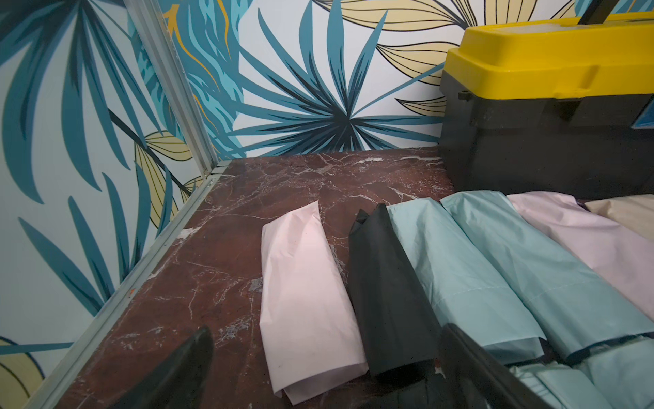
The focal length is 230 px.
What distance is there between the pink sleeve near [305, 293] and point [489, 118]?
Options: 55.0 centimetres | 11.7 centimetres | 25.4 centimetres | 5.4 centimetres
25.4 centimetres
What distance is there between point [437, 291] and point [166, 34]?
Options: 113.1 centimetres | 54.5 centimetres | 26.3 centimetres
54.5 centimetres
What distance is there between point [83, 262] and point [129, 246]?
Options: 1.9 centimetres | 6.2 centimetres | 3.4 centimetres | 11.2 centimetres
6.2 centimetres
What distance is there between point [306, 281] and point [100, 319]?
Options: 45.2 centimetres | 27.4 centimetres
27.4 centimetres
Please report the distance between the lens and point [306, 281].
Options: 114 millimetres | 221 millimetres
221 millimetres
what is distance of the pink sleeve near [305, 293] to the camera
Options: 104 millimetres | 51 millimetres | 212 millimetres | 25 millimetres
212 millimetres
